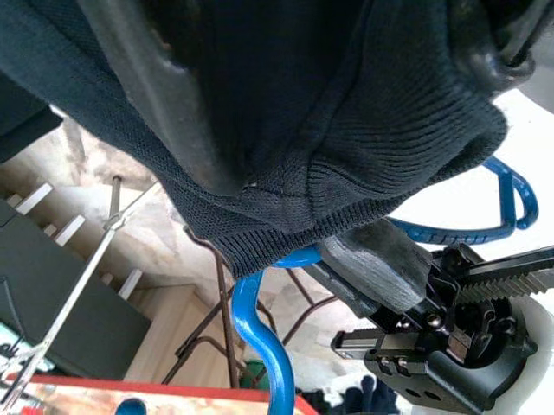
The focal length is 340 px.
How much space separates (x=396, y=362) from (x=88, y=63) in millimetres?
136

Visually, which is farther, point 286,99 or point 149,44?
point 286,99

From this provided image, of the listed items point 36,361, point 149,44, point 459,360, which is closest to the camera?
point 149,44

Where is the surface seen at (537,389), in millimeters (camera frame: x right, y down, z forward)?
(93, 63, 124)

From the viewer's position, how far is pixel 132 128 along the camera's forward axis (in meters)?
0.08

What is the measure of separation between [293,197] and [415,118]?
3.4 centimetres

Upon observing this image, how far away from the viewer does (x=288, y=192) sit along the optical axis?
86 millimetres

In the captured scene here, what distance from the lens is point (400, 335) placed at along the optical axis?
0.457 ft

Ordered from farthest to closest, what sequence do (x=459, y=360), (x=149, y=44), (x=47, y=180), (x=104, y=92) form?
(x=47, y=180), (x=459, y=360), (x=104, y=92), (x=149, y=44)

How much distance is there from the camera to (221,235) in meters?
0.10

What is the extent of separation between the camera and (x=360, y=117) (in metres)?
0.07

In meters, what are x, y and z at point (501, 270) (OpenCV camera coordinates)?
(0.081, 0.021, 0.124)

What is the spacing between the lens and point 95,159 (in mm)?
1131

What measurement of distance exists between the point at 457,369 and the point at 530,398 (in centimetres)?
2.7

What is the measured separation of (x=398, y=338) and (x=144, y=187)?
1.15 meters

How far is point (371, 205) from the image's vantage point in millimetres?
88

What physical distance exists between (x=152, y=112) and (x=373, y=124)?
1.71 inches

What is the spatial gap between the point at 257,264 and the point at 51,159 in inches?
52.25

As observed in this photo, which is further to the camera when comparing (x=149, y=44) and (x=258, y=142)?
(x=258, y=142)

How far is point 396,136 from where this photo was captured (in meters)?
0.07

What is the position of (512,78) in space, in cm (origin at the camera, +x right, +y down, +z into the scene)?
(4.2, -2.4, 6.1)

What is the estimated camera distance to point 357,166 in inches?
3.04

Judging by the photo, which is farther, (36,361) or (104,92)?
(36,361)
